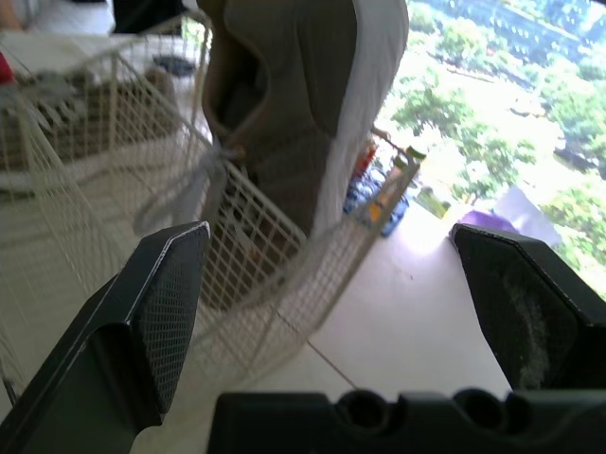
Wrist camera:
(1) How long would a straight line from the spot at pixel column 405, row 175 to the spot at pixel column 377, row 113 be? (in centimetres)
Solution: Best guess: 4.4 centimetres.
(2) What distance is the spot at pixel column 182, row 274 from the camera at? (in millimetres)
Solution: It's 82 millimetres away.
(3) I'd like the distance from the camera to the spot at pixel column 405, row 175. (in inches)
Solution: Roughly 9.0 inches from the viewpoint.
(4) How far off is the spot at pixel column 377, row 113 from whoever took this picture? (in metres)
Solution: Looks like 0.234 metres.
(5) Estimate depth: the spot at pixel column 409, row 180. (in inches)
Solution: About 9.0 inches.
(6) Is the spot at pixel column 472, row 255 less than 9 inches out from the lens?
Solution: Yes.
